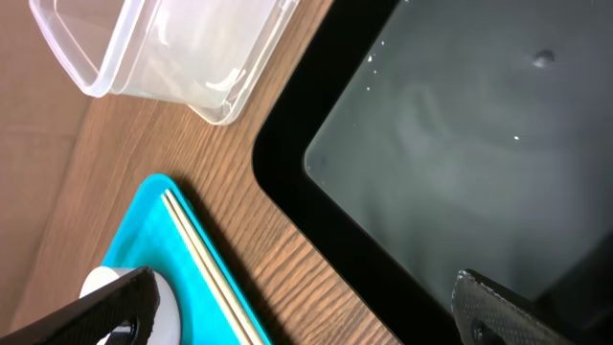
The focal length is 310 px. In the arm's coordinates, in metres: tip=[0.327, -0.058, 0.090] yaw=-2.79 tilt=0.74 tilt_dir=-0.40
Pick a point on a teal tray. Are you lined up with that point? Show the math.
Teal tray: pixel (147, 244)
Spot straight below the gripper: (402, 240)
Gap right in the image ≈ -0.272 m
Gap up in the image ≈ -0.033 m
Image right, in the arm's axes = (cos(yaw), sin(yaw)) = (cos(-2.79), sin(-2.79)) = (-0.939, -0.344)
Image up, in the arm's axes = (-sin(yaw), cos(yaw)) = (0.344, -0.939)
Move = gap right × image right + gap up × image up = -0.272 × (-0.939, -0.344) + (-0.033) × (0.344, -0.939) = (0.244, 0.125) m
New position = tip + move = (0.327, -0.058) + (0.244, 0.125) = (0.571, 0.067) m
Distance to move = √(0.244² + 0.125²) = 0.274 m
Lined up (within 0.02 m)? 0.274 ≥ 0.02, so no
